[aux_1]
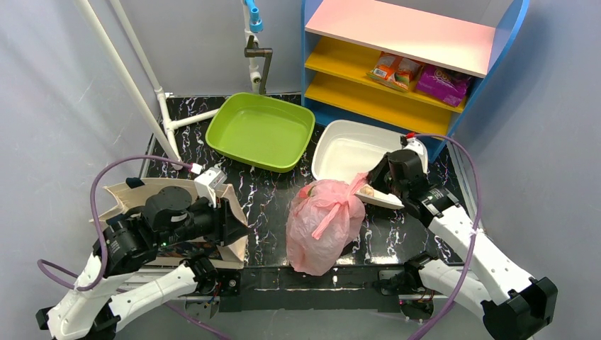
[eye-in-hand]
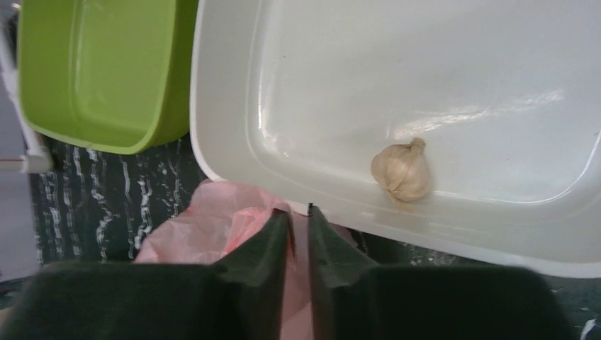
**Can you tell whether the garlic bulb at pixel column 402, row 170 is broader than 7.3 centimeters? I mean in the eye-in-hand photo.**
Nope

